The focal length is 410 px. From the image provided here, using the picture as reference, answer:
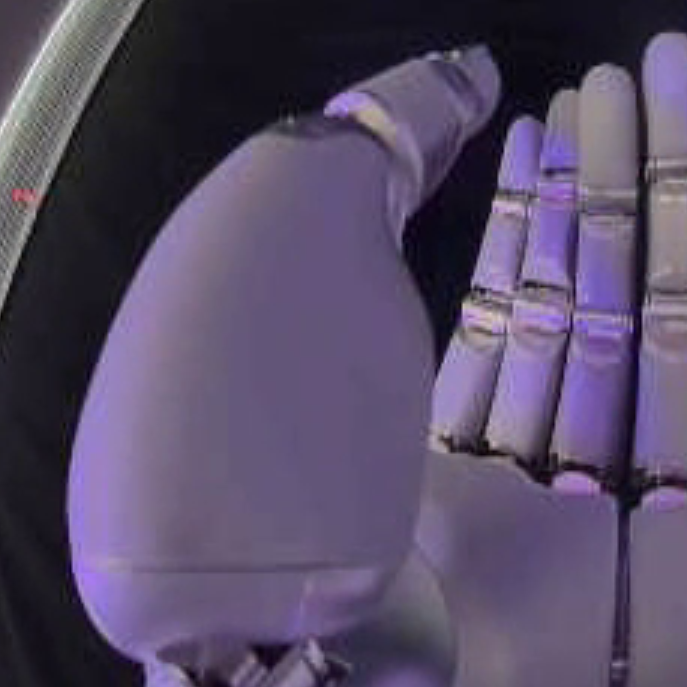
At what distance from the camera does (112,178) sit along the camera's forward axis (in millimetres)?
949

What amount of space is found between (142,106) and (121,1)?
534mm

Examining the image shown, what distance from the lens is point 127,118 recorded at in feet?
3.231

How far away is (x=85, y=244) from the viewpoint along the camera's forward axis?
938 mm

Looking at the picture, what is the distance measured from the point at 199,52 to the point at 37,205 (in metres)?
0.676

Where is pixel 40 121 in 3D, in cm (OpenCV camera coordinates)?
(-100.1, -49.3, 103.4)

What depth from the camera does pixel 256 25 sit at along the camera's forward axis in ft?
2.811

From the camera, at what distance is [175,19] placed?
1.024 metres

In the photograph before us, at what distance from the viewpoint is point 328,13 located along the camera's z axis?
0.768 metres

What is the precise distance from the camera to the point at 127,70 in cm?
105.9

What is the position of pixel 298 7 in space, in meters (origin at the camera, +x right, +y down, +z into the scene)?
(-0.125, -0.622, 0.812)

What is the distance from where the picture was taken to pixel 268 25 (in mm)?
840

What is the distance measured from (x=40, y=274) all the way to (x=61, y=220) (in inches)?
5.42

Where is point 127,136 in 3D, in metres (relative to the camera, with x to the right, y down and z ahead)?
(-0.602, -0.412, 0.964)

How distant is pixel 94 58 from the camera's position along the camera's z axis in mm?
1112
